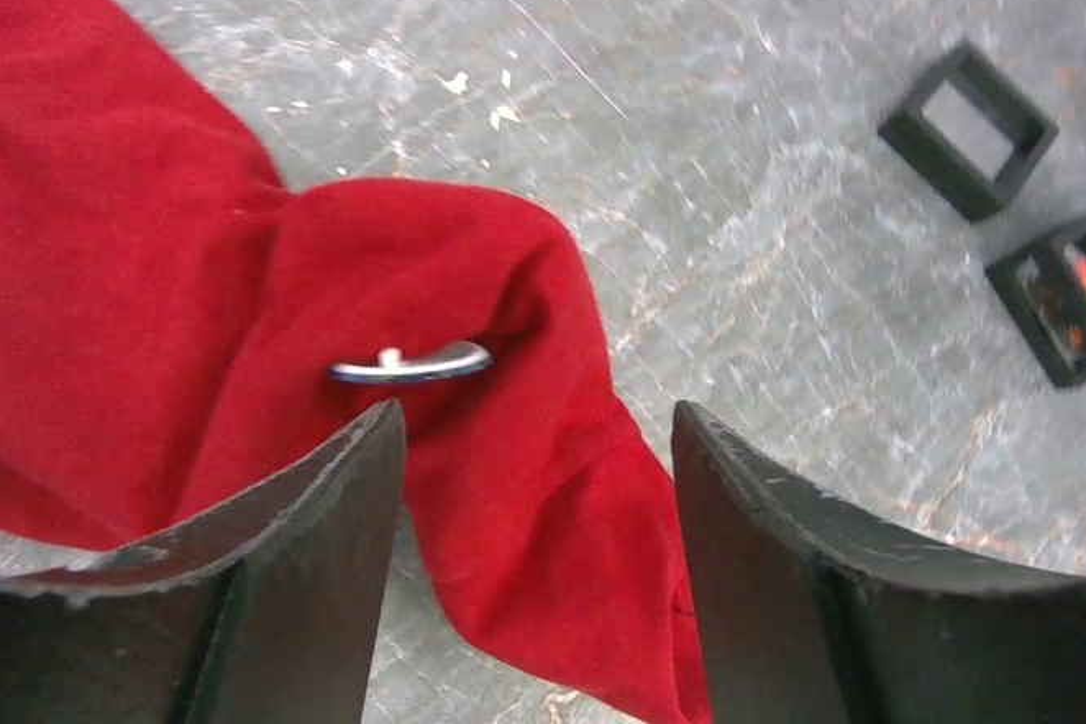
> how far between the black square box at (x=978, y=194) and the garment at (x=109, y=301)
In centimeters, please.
36.8 cm.
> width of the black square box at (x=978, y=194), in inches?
2.8 in.
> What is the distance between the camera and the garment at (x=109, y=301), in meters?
0.213 m.
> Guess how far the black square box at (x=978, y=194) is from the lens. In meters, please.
0.340 m.
